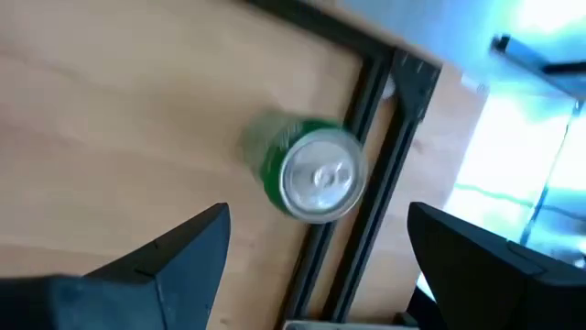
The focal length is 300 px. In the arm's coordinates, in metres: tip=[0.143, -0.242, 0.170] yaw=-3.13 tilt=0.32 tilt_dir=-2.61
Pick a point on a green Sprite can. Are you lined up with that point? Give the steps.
Green Sprite can: pixel (304, 159)
Spot straight below the gripper: (281, 176)
Offset right in the picture ≈ 0.014 m
Offset up in the picture ≈ 0.010 m
Picture right, in the arm's axes = (cos(yaw), sin(yaw)) = (cos(-3.13), sin(-3.13)) = (-1.000, -0.012)
Picture up, in the arm's axes = (-sin(yaw), cos(yaw)) = (0.012, -1.000)
Move = offset right × picture right + offset up × picture up = 0.014 × (-1.000, -0.012) + 0.010 × (0.012, -1.000) = (-0.014, -0.010) m
Goal = tip + move = (0.143, -0.242) + (-0.014, -0.010) = (0.129, -0.252) m
Length of the move = √((-0.014)² + (-0.010)²) = 0.017 m
Lined up (within 0.02 m)? 0.017 < 0.02, so yes
